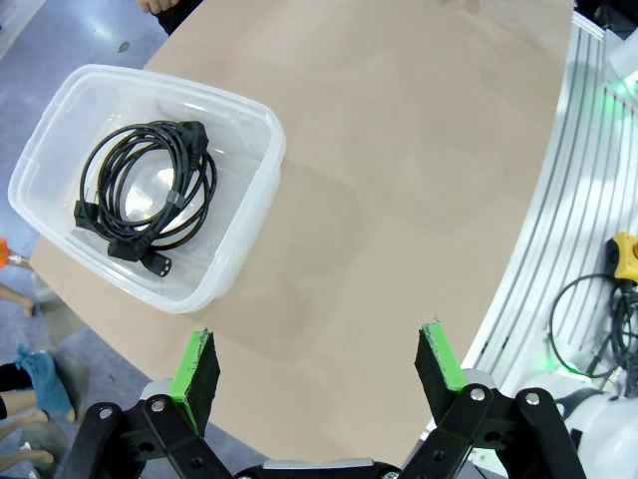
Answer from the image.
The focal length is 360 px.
Between pixel <254, 420> and the white rail at <558, 258>, the one closer to the camera is pixel <254, 420>.
From the viewpoint of this photo, pixel <602, 187> is 543 millimetres away.
Depth-wise, of pixel <402, 48> and pixel <564, 220>, the nearer is pixel <402, 48>.
